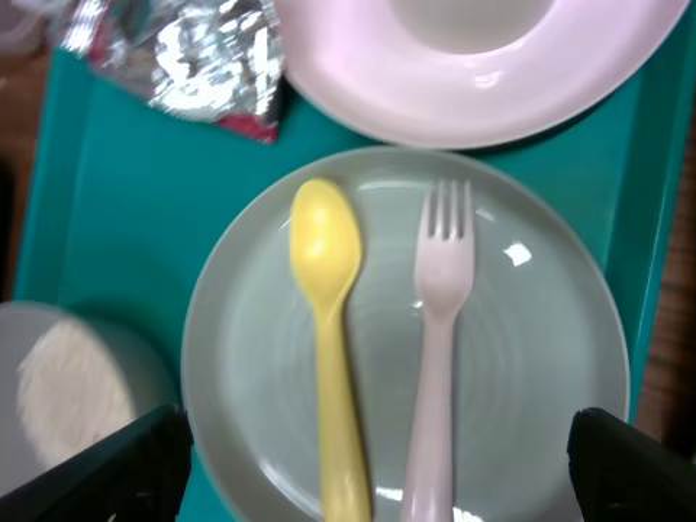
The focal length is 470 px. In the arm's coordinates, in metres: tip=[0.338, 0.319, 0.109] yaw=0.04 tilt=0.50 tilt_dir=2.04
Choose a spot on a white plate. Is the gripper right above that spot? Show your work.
White plate: at (435, 73)
Going straight down, the gripper lands at: (437, 343)
Error right in the picture ≈ 0.000 m
Error up in the picture ≈ 0.121 m
Picture right, in the arm's axes = (cos(yaw), sin(yaw)) = (cos(0.04), sin(0.04)) = (0.999, 0.040)
Picture up, in the arm's axes = (-sin(yaw), cos(yaw)) = (-0.040, 0.999)
Move = error right · picture right + error up · picture up = 0.000 · (0.999, 0.040) + 0.121 · (-0.040, 0.999) = (-0.005, 0.121) m
New position = tip + move = (0.338, 0.319) + (-0.005, 0.121) = (0.333, 0.440) m
Length of the move = √((-0.005)² + 0.121²) = 0.121 m
Lined up (within 0.02 m)? 0.121 ≥ 0.02, so no
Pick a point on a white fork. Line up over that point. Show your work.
White fork: at (445, 255)
Going straight down, the gripper lands at: (437, 343)
Error right in the picture ≈ 0.005 m
Error up in the picture ≈ 0.038 m
Picture right, in the arm's axes = (cos(yaw), sin(yaw)) = (cos(0.04), sin(0.04)) = (0.999, 0.040)
Picture up, in the arm's axes = (-sin(yaw), cos(yaw)) = (-0.040, 0.999)
Move = error right · picture right + error up · picture up = 0.005 · (0.999, 0.040) + 0.038 · (-0.040, 0.999) = (0.003, 0.038) m
New position = tip + move = (0.338, 0.319) + (0.003, 0.038) = (0.341, 0.357) m
Length of the move = √(0.003² + 0.038²) = 0.038 m
Already lined up (within 0.02 m)? 0.038 ≥ 0.02, so no
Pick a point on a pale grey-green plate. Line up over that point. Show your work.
Pale grey-green plate: at (543, 355)
Going straight down, the gripper lands at: (437, 343)
Error right in the picture ≈ 0.045 m
Error up in the picture ≈ -0.004 m
Picture right, in the arm's axes = (cos(yaw), sin(yaw)) = (cos(0.04), sin(0.04)) = (0.999, 0.040)
Picture up, in the arm's axes = (-sin(yaw), cos(yaw)) = (-0.040, 0.999)
Move = error right · picture right + error up · picture up = 0.045 · (0.999, 0.040) + (-0.004) · (-0.040, 0.999) = (0.045, -0.002) m
New position = tip + move = (0.338, 0.319) + (0.045, -0.002) = (0.383, 0.317) m
Length of the move = √(0.045² + (-0.002)²) = 0.045 m
Already lined up (within 0.02 m)? 0.045 ≥ 0.02, so no
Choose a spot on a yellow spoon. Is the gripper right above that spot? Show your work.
Yellow spoon: at (322, 222)
Going straight down, the gripper lands at: (437, 343)
Error right in the picture ≈ -0.048 m
Error up in the picture ≈ 0.052 m
Picture right, in the arm's axes = (cos(yaw), sin(yaw)) = (cos(0.04), sin(0.04)) = (0.999, 0.040)
Picture up, in the arm's axes = (-sin(yaw), cos(yaw)) = (-0.040, 0.999)
Move = error right · picture right + error up · picture up = -0.048 · (0.999, 0.040) + 0.052 · (-0.040, 0.999) = (-0.050, 0.050) m
New position = tip + move = (0.338, 0.319) + (-0.050, 0.050) = (0.288, 0.369) m
Length of the move = √((-0.050)² + 0.050²) = 0.071 m
Lined up (within 0.02 m)? 0.071 ≥ 0.02, so no
